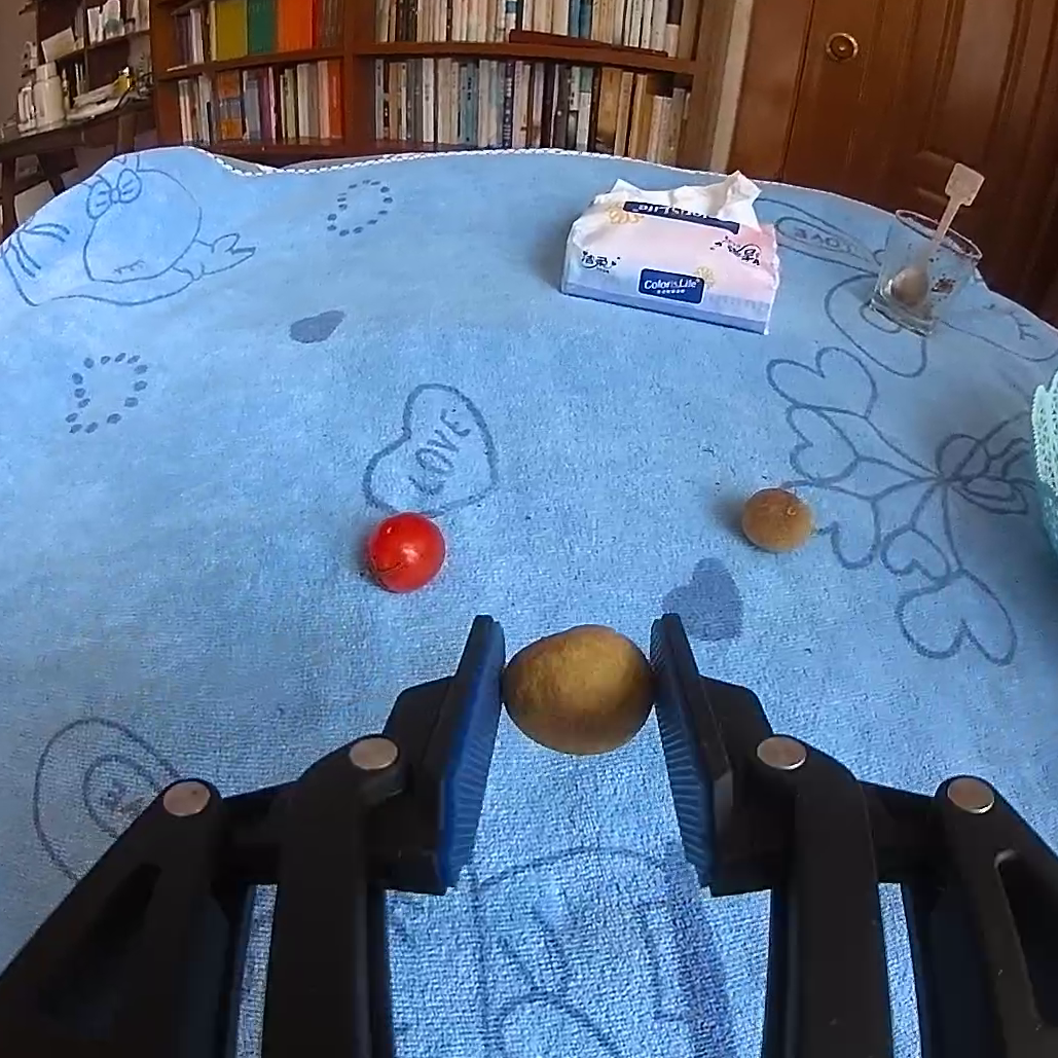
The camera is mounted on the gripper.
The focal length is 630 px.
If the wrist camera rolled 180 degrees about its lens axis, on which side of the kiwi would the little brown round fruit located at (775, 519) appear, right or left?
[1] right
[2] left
[2]

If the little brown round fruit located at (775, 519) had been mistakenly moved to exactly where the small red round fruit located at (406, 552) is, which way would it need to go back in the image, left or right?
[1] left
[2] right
[2]

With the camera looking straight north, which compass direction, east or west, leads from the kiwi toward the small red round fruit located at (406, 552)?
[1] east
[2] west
[2]

